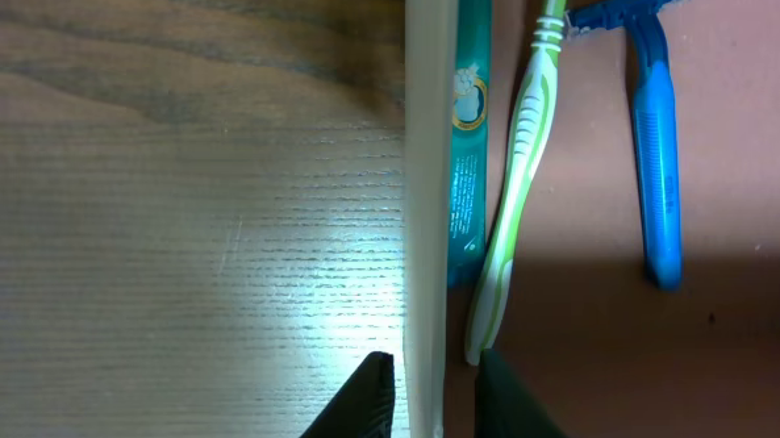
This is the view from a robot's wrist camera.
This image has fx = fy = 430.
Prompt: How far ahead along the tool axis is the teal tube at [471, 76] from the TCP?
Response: 0.074 m

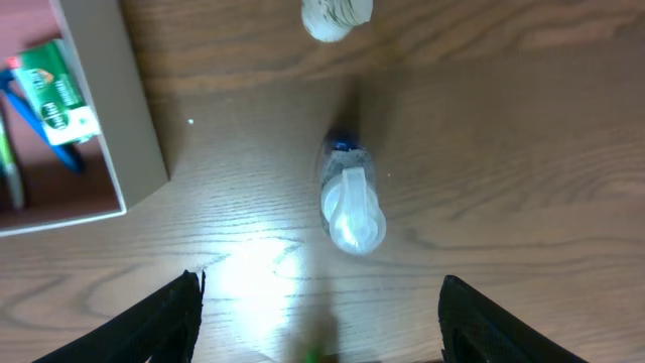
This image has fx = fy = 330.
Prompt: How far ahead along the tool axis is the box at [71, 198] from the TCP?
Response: 0.241 m

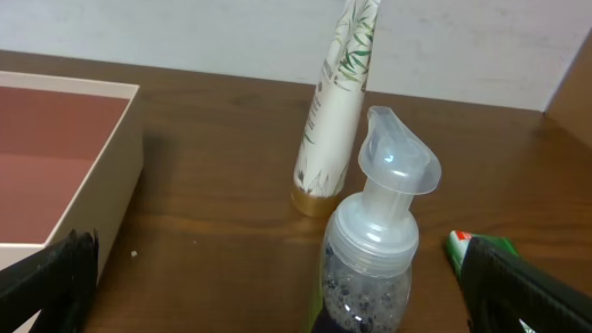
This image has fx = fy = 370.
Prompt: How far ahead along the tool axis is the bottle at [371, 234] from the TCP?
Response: 0.060 m

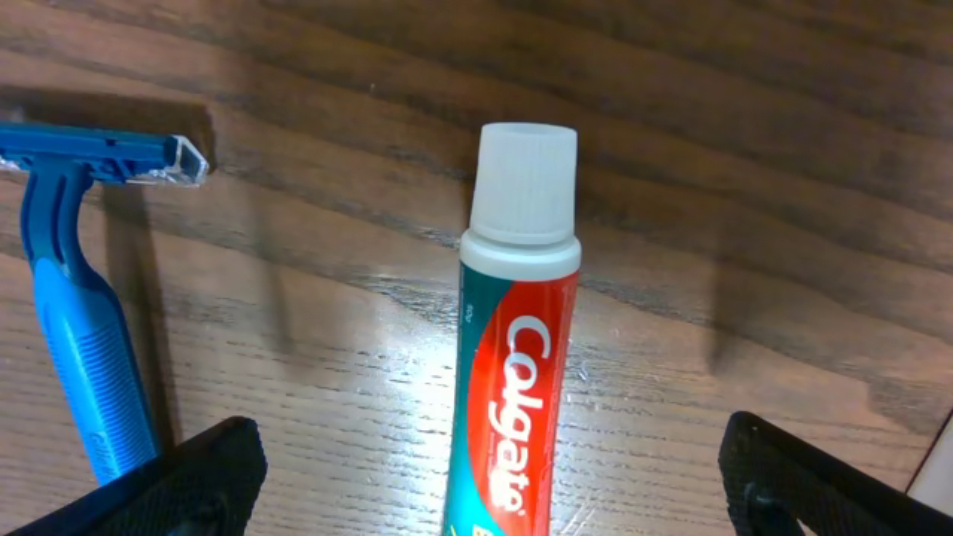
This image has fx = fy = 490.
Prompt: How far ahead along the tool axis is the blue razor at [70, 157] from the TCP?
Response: 0.014 m

